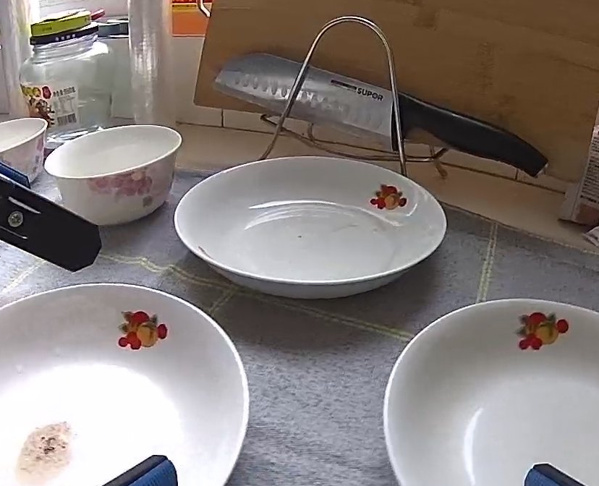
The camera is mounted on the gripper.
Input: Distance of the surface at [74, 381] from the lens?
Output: 26.1 cm
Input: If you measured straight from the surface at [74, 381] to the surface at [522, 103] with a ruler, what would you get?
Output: 37.4 cm
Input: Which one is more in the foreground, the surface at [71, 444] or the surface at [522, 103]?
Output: The surface at [71, 444]
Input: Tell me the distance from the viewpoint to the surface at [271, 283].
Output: 29.3 cm
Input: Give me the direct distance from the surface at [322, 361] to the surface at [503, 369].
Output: 9.7 cm
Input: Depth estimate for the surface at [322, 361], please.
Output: 28.3 cm
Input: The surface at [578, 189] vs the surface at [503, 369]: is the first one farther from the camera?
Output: Yes
